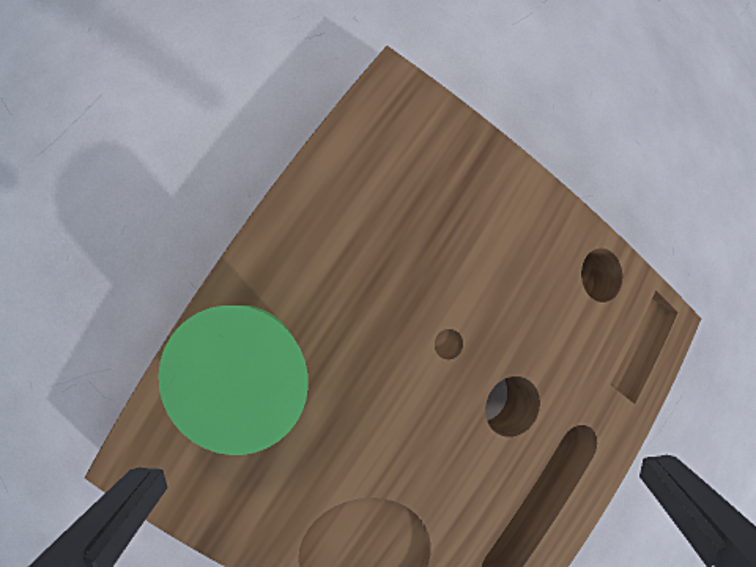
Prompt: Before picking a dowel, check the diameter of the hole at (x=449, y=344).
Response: 0.4 inches.

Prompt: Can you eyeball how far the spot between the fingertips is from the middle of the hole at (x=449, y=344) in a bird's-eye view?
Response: 1.6 inches.

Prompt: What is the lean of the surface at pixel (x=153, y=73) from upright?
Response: 90°.

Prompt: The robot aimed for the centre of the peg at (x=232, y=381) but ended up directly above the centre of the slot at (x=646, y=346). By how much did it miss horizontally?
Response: 6.1 inches.

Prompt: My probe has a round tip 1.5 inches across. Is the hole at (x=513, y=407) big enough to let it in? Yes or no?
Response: No.

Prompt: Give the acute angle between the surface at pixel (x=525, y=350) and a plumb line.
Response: 90°.

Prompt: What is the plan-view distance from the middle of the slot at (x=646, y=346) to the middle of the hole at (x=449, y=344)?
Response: 3.4 inches.

